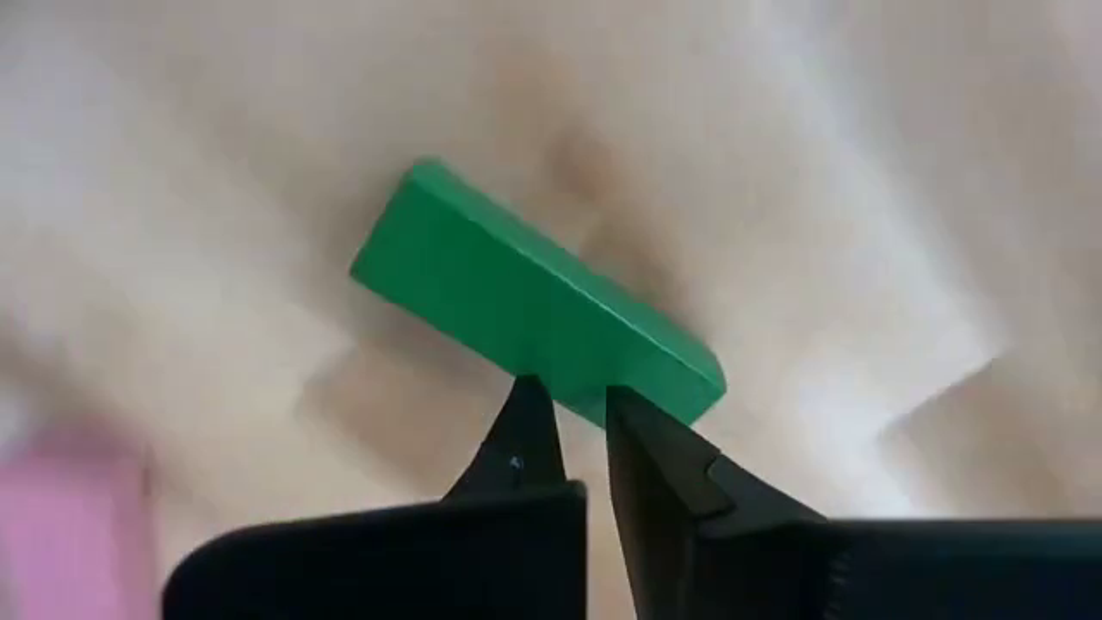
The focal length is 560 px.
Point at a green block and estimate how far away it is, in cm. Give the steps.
Location: (453, 259)
Edges: (384, 212), (703, 412)
Size in the image = √((703 - 384)² + (412 - 212)²) = 377 px
Physical size ≈ 7.2 cm
Distance = focal length × physical size / size in the image = 560 × 7.2 / 377 = 10.7 cm
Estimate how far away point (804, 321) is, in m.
0.12
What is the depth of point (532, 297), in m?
0.10
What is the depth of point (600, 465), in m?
0.14
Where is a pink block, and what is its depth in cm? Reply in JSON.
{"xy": [74, 508], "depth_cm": 12.2}
